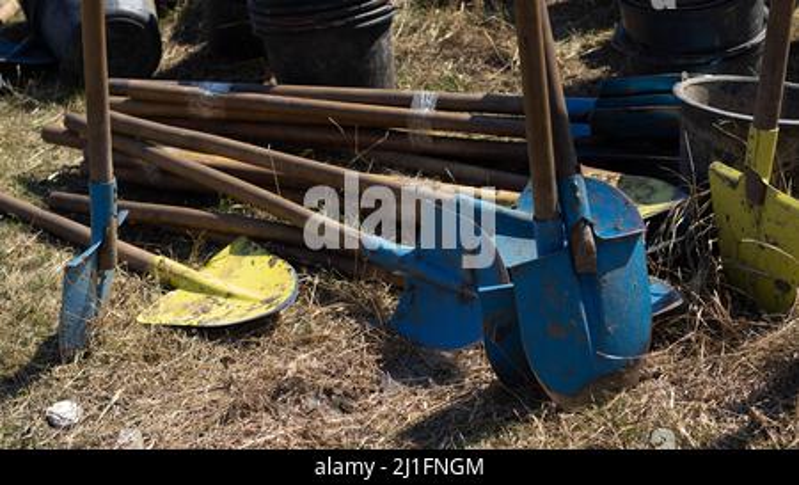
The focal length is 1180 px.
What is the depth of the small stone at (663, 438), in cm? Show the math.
Opposite edges: (649, 440), (677, 440)
True size ≈ 7.1 cm
Apparent size = 677 - 649 = 28 px
Depth = focal length · true size / apparent size = 1180 · 7.1 / 28 = 299.2 cm
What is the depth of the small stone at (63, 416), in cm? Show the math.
Opposite edges: (44, 414), (83, 414)
True size ≈ 10.9 cm
Apparent size = 83 - 44 = 39 px
Depth = focal length · true size / apparent size = 1180 · 10.9 / 39 = 329.8 cm
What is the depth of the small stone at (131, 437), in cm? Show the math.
Opposite edges: (114, 444), (144, 444)
True size ≈ 8.3 cm
Apparent size = 144 - 114 = 30 px
Depth = focal length · true size / apparent size = 1180 · 8.3 / 30 = 326.5 cm
